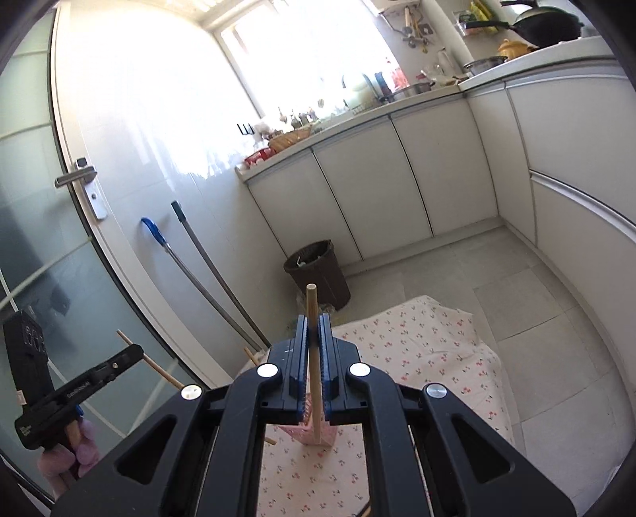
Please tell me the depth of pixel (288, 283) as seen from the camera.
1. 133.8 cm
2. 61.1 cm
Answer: 1
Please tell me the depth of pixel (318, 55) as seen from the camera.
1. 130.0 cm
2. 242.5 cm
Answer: 1
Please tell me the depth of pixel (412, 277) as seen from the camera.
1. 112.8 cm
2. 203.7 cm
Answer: 1
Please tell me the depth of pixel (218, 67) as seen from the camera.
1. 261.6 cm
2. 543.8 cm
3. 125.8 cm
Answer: 3
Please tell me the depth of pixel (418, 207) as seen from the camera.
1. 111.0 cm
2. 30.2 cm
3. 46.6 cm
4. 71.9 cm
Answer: 1
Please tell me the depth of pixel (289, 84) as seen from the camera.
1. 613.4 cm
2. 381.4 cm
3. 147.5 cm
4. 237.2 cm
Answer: 3
